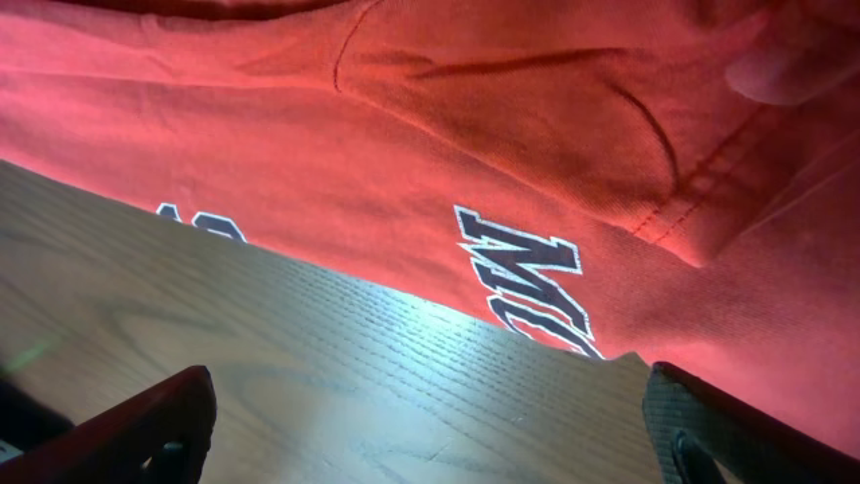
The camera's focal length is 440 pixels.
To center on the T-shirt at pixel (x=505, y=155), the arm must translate right.
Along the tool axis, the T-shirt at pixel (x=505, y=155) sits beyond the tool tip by 6.3 cm.
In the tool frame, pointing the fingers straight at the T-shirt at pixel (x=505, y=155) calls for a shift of 2.5 cm right and 3.9 cm up.
